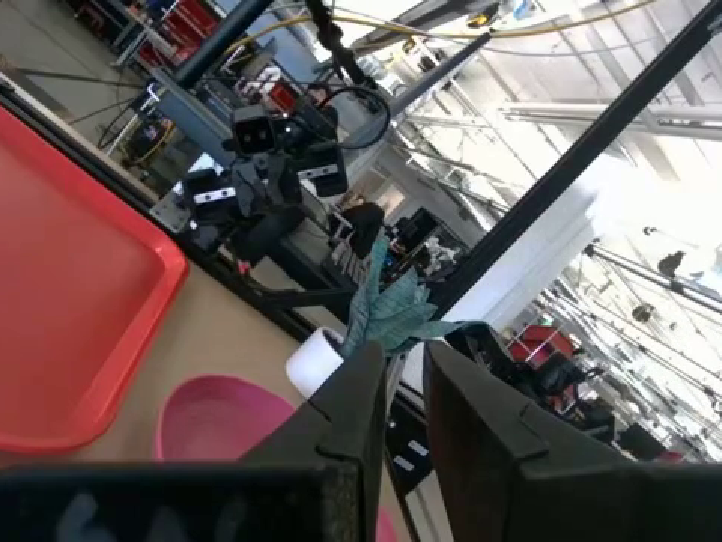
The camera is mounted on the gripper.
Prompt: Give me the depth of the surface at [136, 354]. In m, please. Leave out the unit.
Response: 0.409

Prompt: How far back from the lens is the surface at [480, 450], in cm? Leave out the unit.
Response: 6.9

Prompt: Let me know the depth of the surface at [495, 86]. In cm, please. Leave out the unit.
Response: 518.6

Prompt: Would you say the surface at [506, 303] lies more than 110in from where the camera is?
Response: yes

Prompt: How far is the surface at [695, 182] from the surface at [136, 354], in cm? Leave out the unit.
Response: 465.3

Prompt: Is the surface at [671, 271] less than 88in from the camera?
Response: no

